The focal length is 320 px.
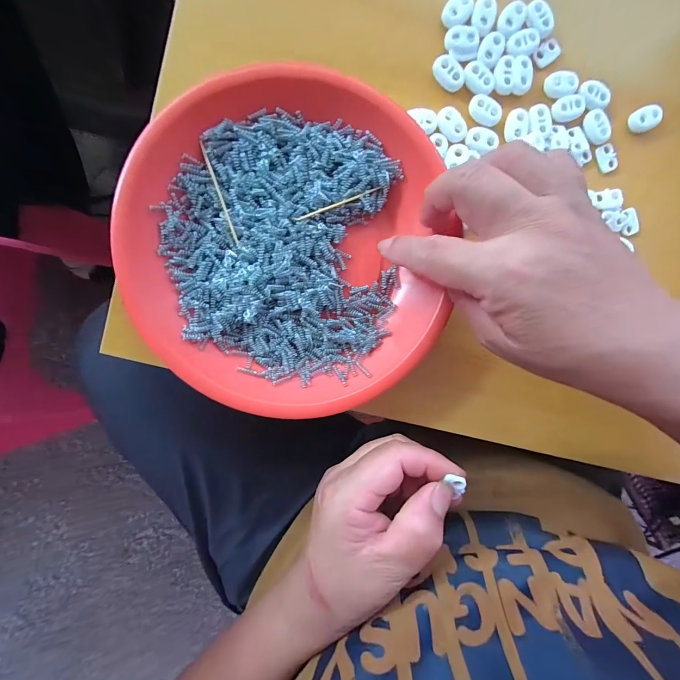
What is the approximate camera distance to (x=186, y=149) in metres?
0.183

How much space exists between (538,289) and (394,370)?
9.0 cm

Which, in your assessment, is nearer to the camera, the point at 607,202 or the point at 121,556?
the point at 607,202

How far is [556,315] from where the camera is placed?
0.134m

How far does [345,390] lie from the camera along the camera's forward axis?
0.199m

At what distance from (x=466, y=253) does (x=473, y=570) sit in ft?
0.569

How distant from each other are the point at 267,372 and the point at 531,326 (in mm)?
144

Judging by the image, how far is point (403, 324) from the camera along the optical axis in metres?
0.206

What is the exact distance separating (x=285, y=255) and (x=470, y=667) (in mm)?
233

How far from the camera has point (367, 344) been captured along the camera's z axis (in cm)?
20.5

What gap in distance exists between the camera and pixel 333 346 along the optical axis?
209mm

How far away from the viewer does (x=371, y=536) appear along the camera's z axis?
169mm

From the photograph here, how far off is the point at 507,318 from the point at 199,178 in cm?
18.4

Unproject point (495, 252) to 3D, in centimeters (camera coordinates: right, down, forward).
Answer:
(6.8, -3.8, 14.0)

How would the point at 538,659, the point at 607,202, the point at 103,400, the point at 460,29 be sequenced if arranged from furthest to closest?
the point at 103,400, the point at 607,202, the point at 460,29, the point at 538,659

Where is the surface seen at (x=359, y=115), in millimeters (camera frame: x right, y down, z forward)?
(11, -132, 189)

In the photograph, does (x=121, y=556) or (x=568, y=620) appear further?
(x=121, y=556)

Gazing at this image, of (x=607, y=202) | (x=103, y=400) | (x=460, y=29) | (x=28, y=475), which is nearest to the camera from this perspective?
(x=460, y=29)

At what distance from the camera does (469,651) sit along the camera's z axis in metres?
0.158

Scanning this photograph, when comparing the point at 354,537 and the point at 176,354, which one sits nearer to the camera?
the point at 354,537

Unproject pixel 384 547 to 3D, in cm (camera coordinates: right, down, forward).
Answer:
(2.2, 10.4, 16.1)

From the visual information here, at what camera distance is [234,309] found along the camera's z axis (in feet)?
0.637

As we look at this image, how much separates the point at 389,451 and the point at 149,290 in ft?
0.527
